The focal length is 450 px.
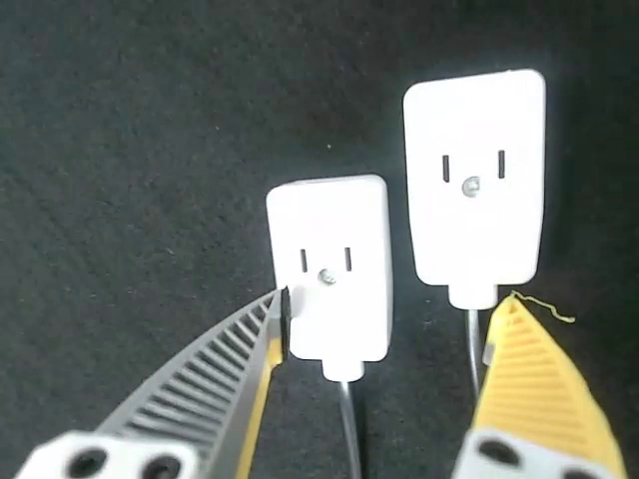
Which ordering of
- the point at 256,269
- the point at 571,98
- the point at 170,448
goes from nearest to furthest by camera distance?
the point at 170,448 → the point at 571,98 → the point at 256,269

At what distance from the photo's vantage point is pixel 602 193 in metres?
0.134

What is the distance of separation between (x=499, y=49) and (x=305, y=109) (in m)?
0.066

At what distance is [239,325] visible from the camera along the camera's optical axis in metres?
0.113

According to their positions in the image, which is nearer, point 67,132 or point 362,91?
point 362,91

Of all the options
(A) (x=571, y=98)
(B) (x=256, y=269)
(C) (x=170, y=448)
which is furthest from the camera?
(B) (x=256, y=269)

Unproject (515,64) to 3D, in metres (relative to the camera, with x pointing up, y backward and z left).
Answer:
(0.054, -0.138, -0.060)

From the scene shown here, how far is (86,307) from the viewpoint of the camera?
21.5 cm

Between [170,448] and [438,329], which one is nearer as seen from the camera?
[170,448]

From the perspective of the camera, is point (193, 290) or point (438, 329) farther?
point (193, 290)

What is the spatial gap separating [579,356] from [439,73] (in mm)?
100

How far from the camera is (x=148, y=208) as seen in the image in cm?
19.7

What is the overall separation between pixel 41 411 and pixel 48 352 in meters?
0.036

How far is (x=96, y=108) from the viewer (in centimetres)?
19.8

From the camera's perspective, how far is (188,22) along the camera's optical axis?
0.579 feet

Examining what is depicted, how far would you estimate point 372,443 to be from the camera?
17.3 cm

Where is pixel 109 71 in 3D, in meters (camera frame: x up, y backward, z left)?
(0.072, -0.192, 0.089)

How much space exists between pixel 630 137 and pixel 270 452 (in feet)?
0.567

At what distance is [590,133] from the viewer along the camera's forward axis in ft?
0.438

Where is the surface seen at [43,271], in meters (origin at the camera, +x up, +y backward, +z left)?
(-0.015, -0.221, 0.134)

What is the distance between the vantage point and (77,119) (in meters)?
0.202

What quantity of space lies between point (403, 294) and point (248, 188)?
0.238 feet

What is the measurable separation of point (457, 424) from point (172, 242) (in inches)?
5.27
